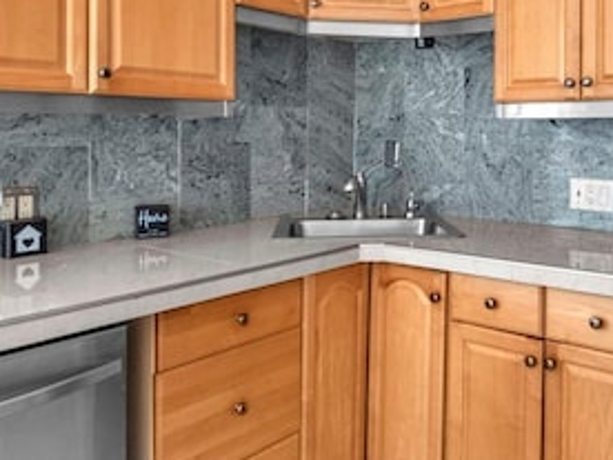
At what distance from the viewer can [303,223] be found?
261cm

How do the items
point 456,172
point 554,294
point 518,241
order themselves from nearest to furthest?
point 554,294 < point 518,241 < point 456,172

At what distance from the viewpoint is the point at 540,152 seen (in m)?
2.39

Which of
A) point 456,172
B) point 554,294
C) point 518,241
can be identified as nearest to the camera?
point 554,294

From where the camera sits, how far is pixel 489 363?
196 centimetres

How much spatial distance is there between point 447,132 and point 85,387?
166 centimetres

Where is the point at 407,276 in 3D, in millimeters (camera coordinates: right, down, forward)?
(326, 143, 2149)

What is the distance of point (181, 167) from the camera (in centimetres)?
244

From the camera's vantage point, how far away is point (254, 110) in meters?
2.62

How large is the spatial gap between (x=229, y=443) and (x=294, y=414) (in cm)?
24

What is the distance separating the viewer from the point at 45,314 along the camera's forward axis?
1.49 meters

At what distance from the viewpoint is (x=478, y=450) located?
2031 mm

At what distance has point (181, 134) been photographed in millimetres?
2422

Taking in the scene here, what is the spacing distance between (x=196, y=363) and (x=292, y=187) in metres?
1.12

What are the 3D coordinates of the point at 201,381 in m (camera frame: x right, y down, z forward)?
(-0.25, 0.37, 1.82)

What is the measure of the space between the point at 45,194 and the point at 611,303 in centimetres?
162

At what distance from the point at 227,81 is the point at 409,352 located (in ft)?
3.35

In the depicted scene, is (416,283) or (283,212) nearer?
(416,283)

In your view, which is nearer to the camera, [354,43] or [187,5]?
[187,5]

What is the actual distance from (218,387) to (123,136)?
892 mm

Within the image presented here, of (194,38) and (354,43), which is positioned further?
(354,43)

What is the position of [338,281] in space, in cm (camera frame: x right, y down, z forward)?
(11, 15, 216)

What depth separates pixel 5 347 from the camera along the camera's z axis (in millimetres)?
1451
